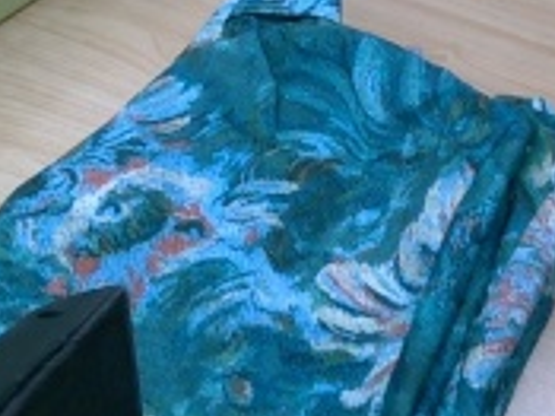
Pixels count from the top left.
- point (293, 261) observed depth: 25 centimeters
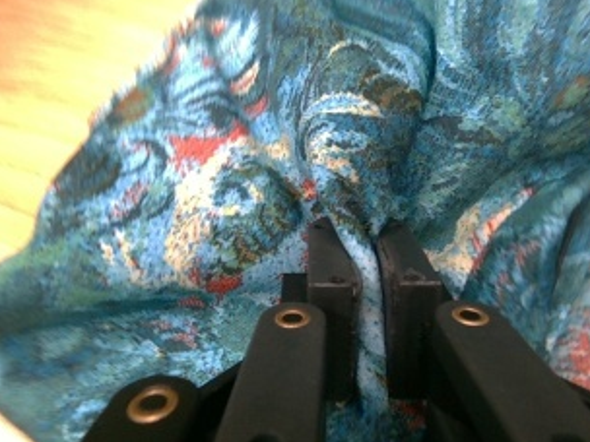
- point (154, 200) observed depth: 11 centimeters
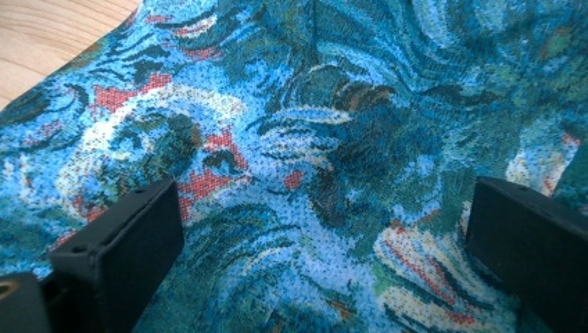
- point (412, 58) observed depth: 10 centimeters
